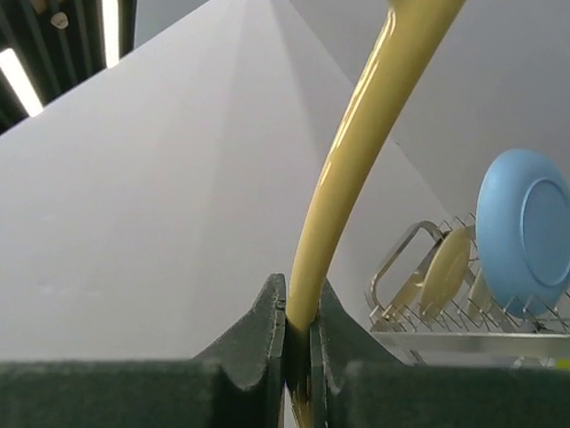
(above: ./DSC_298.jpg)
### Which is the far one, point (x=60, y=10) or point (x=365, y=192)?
point (x=60, y=10)

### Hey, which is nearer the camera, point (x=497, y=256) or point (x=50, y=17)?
point (x=497, y=256)

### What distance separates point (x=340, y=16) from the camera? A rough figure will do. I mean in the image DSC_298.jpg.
81 cm

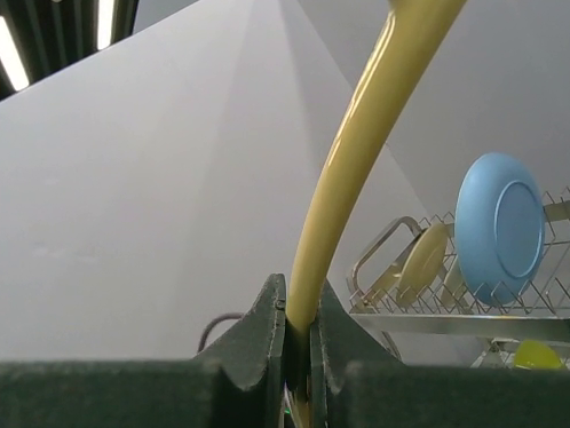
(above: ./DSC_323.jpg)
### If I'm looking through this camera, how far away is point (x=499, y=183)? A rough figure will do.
52 cm

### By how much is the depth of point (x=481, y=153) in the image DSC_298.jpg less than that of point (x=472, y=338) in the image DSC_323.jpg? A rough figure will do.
25 cm

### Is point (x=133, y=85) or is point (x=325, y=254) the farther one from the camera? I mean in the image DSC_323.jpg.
point (x=133, y=85)

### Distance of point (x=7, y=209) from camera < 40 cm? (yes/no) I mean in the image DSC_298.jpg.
no

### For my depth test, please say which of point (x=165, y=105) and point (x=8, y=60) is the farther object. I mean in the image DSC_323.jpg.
point (x=8, y=60)

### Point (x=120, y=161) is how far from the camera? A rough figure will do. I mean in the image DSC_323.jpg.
78 cm

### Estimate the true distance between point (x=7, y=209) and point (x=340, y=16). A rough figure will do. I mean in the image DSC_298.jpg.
64 cm

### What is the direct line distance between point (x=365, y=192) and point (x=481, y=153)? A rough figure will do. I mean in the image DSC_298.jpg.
22 cm

